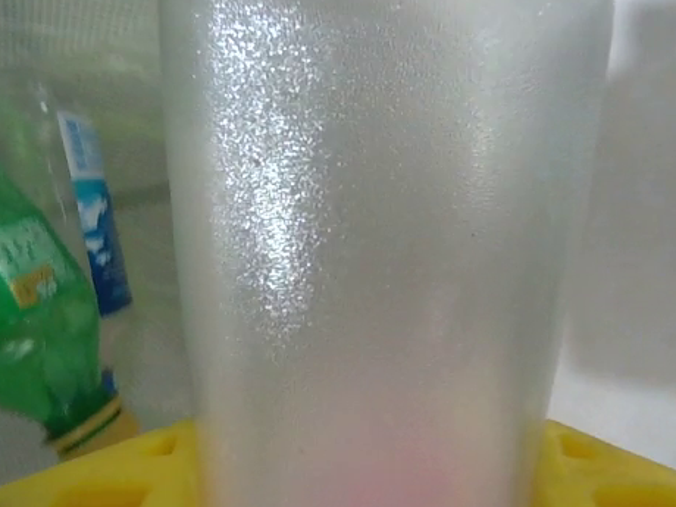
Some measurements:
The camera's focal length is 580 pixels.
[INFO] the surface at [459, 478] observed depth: 7.1 centimeters
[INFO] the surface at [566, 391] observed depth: 48.3 centimeters
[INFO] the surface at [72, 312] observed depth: 22.6 centimeters
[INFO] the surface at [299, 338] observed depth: 6.9 centimeters
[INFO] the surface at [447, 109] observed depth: 6.3 centimeters
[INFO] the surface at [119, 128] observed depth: 29.1 centimeters
